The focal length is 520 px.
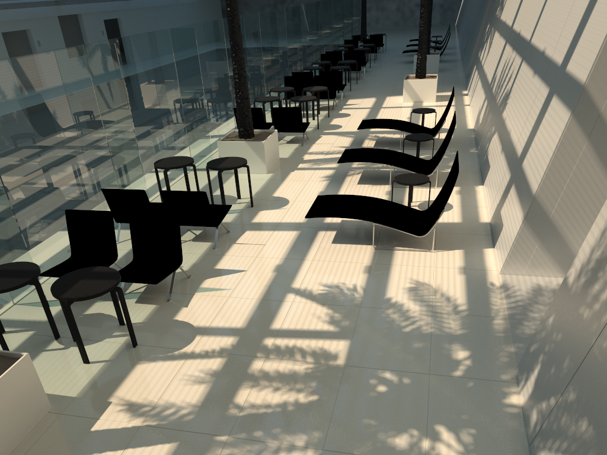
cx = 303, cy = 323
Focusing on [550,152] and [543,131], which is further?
[543,131]

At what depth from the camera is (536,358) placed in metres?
4.51

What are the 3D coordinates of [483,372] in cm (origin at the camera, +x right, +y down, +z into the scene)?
(173, 47, 496)

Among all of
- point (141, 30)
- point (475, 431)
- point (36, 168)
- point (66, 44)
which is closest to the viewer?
point (475, 431)

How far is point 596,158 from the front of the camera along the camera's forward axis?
559cm

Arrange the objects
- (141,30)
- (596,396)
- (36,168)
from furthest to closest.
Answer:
1. (141,30)
2. (36,168)
3. (596,396)

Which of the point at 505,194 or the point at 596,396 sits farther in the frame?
the point at 505,194

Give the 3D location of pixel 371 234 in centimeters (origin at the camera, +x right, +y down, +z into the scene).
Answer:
(102, -135, 780)

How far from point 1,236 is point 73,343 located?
1.57 m

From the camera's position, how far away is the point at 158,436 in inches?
176

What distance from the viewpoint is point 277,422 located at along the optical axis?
178 inches

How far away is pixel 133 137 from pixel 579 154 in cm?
619

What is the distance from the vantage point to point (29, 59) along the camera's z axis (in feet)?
21.2

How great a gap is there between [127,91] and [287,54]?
10394mm

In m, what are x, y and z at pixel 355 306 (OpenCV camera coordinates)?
(0.61, -0.20, 6.09)

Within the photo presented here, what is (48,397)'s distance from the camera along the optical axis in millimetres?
4978

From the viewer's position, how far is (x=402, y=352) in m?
5.29

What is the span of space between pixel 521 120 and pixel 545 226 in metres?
2.45

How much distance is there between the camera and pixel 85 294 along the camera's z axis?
506 cm

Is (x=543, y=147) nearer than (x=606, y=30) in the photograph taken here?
No

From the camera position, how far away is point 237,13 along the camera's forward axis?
9568mm

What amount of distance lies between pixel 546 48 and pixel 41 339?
776 centimetres

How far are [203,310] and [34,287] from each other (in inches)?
83.0
